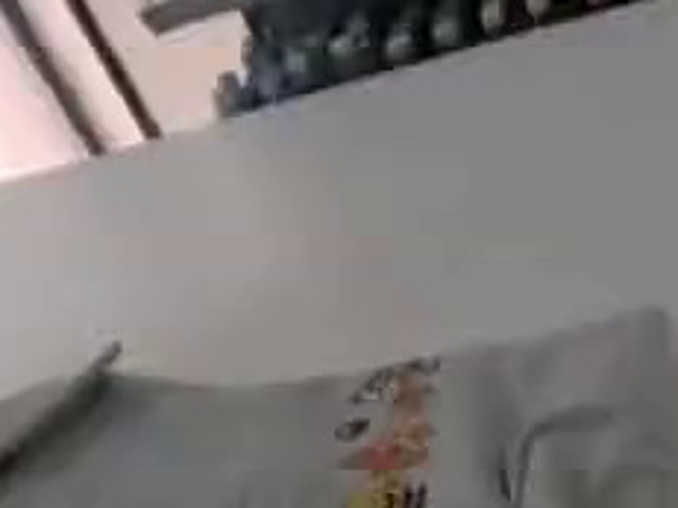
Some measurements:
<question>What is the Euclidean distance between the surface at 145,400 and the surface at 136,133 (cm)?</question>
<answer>206 centimeters</answer>
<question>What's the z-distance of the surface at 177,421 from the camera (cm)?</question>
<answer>37 centimeters</answer>
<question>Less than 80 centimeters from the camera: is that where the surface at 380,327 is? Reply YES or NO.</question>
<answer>YES</answer>
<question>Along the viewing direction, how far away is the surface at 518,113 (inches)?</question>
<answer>20 inches</answer>
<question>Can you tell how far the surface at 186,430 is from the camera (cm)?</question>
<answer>36 centimeters</answer>
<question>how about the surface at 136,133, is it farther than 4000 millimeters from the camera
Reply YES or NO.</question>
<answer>NO</answer>
